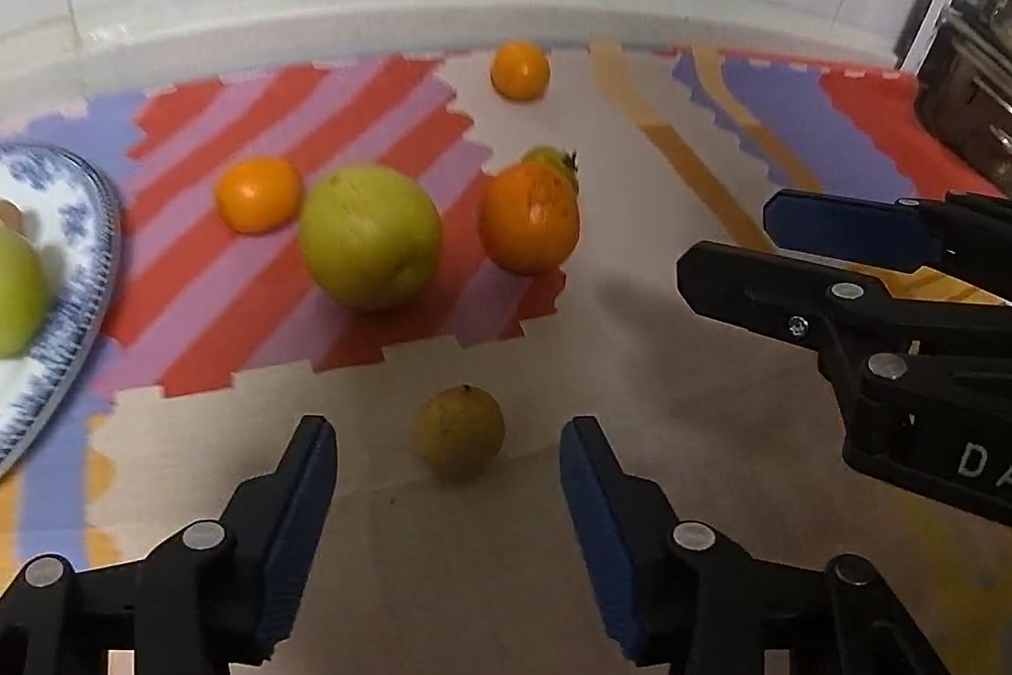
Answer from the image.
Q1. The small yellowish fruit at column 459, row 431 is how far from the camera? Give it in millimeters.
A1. 153 millimeters, roughly.

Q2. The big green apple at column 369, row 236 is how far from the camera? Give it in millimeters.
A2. 175 millimeters, roughly.

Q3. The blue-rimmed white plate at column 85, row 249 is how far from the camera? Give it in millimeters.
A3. 193 millimeters, roughly.

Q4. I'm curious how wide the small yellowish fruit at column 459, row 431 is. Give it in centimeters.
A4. 3 centimeters wide.

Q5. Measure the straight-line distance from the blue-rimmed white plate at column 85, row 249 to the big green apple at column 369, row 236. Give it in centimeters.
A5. It comes to 12 centimeters.

